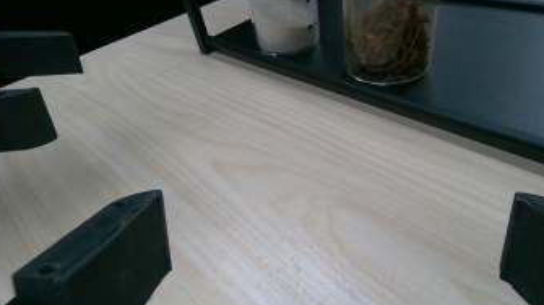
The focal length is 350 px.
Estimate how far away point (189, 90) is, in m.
0.30
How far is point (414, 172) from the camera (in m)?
0.20
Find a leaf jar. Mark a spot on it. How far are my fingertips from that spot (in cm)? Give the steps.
Where the fingertips would meet: at (327, 205), depth ~ 11.2 cm
Leaf jar: at (390, 10), depth ~ 22.3 cm
Ahead = object depth - fingertip depth = 22.3 - 11.2 = 11.1 cm
Right of the fingertips ~ 4.9 cm
Down from the fingertips ~ -11.6 cm
Distance = sqrt(ahead**2 + right**2 + down**2) = sqrt(11.1**2 + 4.9**2 + (-11.6)**2) = 16.8 cm
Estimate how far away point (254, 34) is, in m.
0.35
